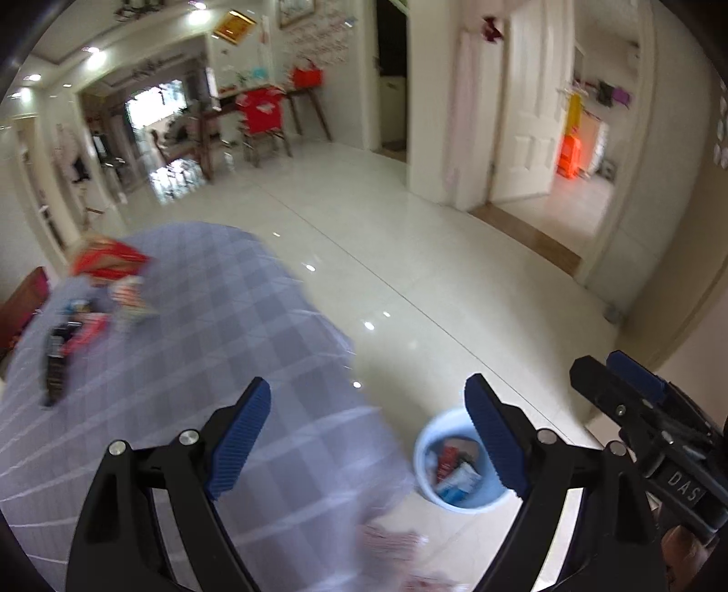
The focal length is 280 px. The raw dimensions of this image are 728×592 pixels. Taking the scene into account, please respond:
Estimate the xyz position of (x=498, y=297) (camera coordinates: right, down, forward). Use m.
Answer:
(0.551, -0.029, 1.083)

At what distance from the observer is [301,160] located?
7.621 feet

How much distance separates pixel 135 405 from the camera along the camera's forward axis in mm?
125

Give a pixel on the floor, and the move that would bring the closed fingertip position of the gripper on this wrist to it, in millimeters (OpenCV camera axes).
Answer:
(455,254), offset (419, -271, 1144)

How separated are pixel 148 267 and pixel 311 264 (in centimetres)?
104.2

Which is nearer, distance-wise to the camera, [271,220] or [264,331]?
[264,331]

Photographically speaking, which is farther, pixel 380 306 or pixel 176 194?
pixel 176 194

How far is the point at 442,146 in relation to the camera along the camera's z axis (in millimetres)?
1323

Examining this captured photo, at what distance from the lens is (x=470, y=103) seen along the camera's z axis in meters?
1.052

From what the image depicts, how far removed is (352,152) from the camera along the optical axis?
7.756 ft

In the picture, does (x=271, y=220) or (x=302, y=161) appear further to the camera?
(x=302, y=161)

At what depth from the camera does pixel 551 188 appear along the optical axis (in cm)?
190.5

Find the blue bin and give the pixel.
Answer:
(427, 455)

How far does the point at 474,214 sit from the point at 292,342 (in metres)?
1.640

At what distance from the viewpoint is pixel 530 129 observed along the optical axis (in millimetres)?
1302

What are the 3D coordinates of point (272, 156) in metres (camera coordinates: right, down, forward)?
(-0.978, -1.523, 2.491)

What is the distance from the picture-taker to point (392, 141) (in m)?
2.462

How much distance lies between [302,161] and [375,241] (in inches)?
59.04
